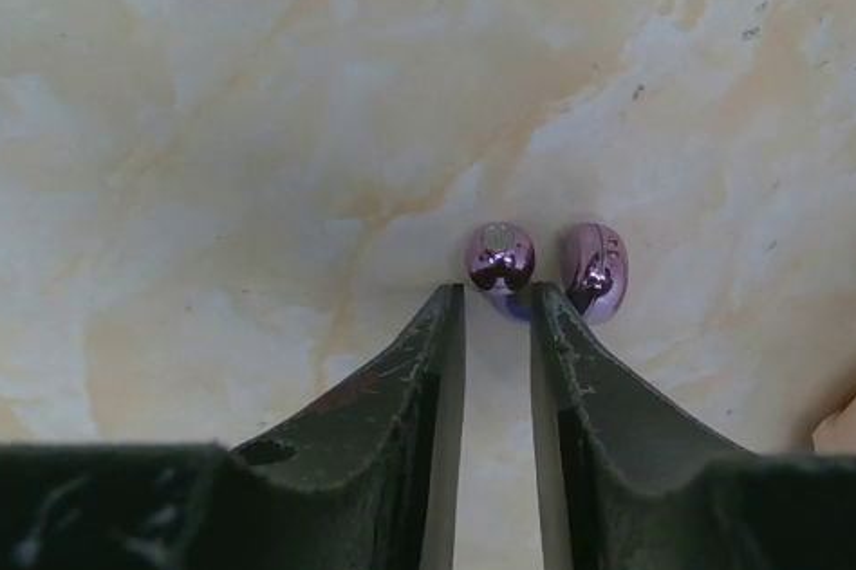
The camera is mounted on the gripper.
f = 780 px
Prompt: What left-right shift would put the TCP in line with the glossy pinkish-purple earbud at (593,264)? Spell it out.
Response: Right by two centimetres.

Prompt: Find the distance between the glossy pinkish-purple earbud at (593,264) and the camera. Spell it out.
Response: Fifteen centimetres.

